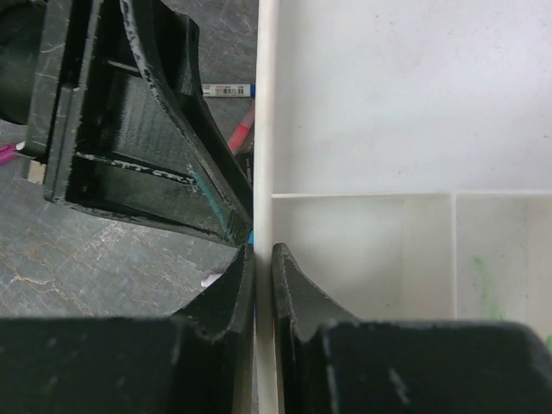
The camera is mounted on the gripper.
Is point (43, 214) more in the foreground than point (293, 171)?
no

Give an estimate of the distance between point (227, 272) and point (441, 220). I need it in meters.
about 0.120m

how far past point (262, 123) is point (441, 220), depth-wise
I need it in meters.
about 0.044m

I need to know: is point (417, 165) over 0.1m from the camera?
yes

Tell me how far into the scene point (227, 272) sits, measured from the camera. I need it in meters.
about 0.109m

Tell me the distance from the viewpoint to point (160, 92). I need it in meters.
about 0.149m

